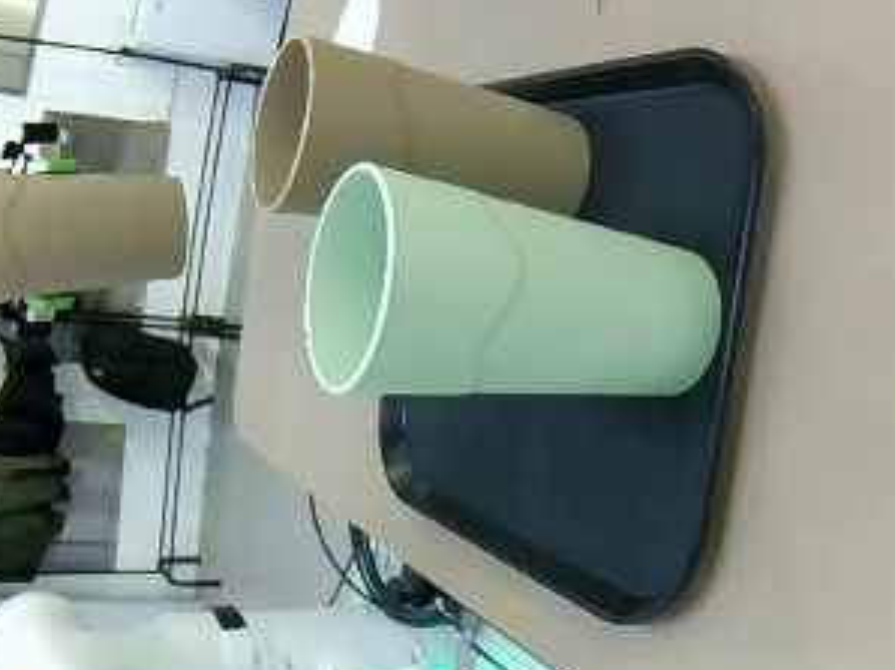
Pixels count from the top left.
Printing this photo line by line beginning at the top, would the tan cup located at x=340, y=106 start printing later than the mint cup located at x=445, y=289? No
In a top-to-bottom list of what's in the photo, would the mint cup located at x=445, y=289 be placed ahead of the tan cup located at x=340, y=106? No
